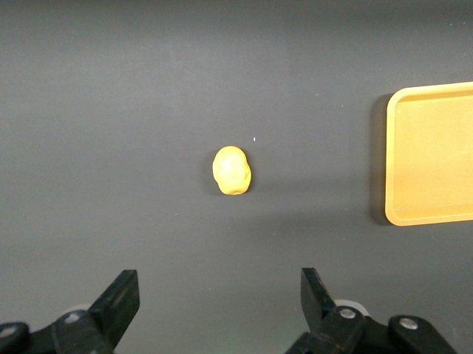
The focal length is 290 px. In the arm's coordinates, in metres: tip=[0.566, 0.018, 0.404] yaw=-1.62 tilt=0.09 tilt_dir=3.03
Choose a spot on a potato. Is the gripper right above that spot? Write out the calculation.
Potato: pixel (233, 169)
Going straight down, the gripper lands at: (234, 178)
Gap right in the picture ≈ -0.002 m
Gap up in the picture ≈ 0.016 m
Picture right, in the arm's axes = (cos(yaw), sin(yaw)) = (cos(-1.62), sin(-1.62)) = (-0.049, -0.999)
Picture up, in the arm's axes = (-sin(yaw), cos(yaw)) = (0.999, -0.049)
Move = gap right × picture right + gap up × picture up = -0.002 × (-0.049, -0.999) + 0.016 × (0.999, -0.049) = (0.016, 0.001) m
New position = tip + move = (0.566, 0.018) + (0.016, 0.001) = (0.582, 0.019) m
Length of the move = √(0.016² + 0.001²) = 0.016 m
Lined up (within 0.02 m)? 0.016 < 0.02, so yes
